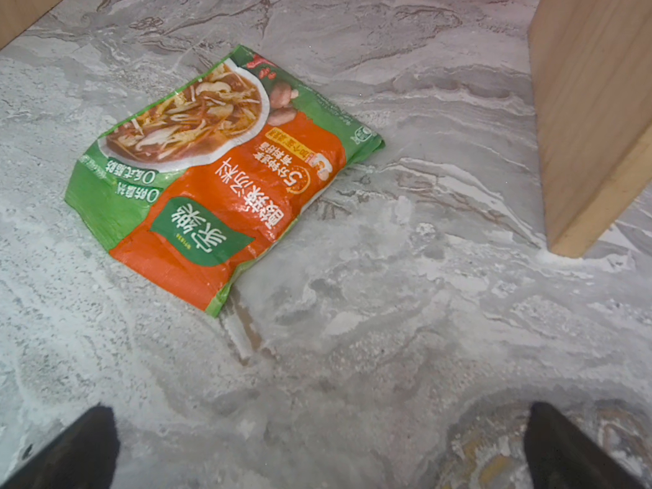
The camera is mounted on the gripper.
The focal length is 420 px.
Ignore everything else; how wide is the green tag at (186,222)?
2.3 centimetres.

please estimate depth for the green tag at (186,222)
19.8 centimetres.

